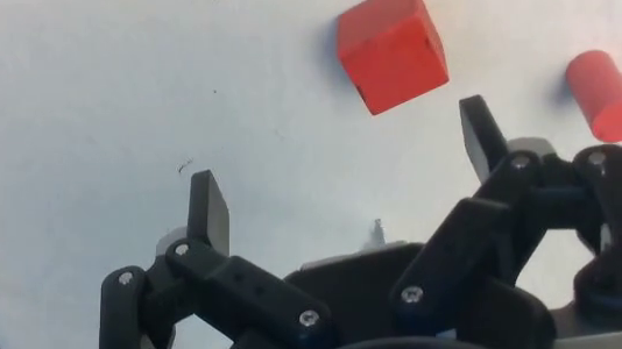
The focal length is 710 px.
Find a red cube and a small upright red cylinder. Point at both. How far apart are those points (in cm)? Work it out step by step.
Red cube: pixel (390, 45), depth ≈ 40.0 cm
Small upright red cylinder: pixel (596, 92), depth ≈ 41.8 cm
Offset in the image plane ≈ 12.6 cm
Depth offset = 41.8 − 40.0 = 1.8 cm
Distance = √(offset in the image plane² + depth offset²) = √(12.6² + 1.8²) = 12.7 cm
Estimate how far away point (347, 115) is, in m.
0.491
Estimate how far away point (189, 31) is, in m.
0.459
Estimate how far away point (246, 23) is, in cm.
45.1
